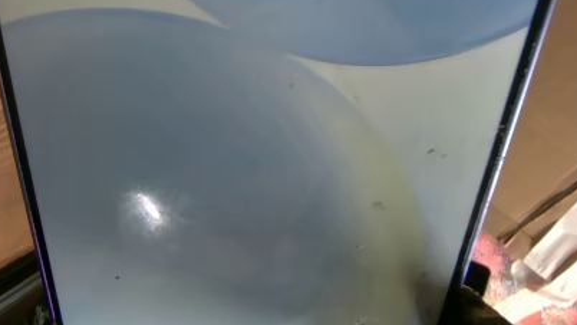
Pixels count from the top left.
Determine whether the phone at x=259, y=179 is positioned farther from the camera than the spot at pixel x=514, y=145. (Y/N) N.
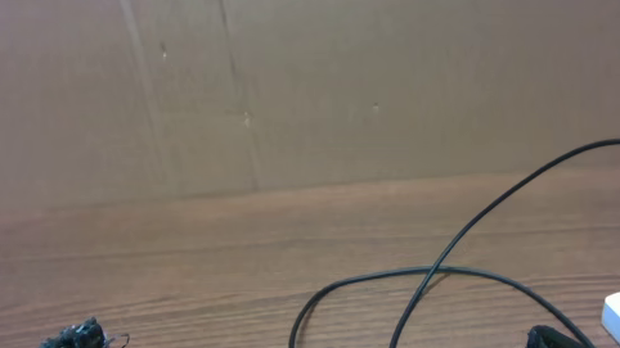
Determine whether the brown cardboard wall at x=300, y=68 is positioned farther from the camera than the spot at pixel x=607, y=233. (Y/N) Y.
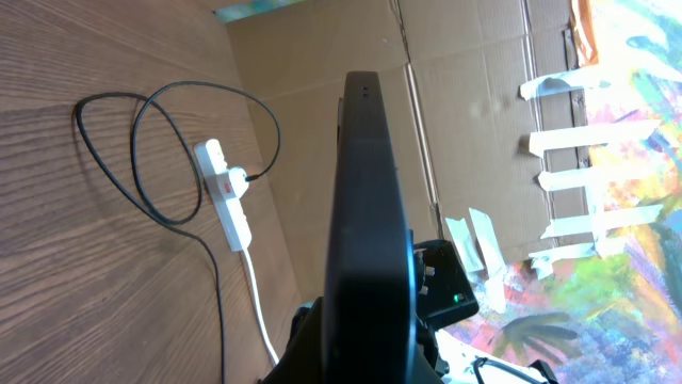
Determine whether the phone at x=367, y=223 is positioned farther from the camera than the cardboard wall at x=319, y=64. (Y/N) N.
